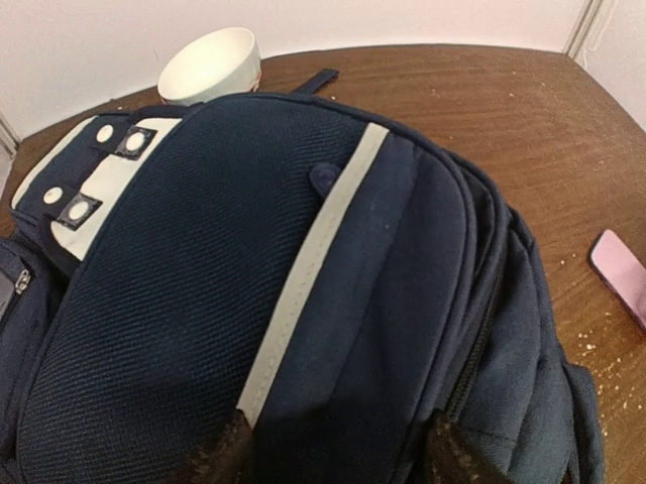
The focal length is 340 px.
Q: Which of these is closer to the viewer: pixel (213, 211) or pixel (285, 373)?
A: pixel (285, 373)
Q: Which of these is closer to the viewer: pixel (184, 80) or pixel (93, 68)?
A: pixel (184, 80)
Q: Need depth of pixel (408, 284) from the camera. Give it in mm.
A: 108 millimeters
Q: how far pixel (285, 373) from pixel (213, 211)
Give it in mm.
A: 71 millimeters
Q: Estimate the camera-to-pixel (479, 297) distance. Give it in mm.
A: 106 millimeters
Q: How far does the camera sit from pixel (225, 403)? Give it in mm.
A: 100 millimeters
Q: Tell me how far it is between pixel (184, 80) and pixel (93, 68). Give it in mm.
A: 240 millimeters
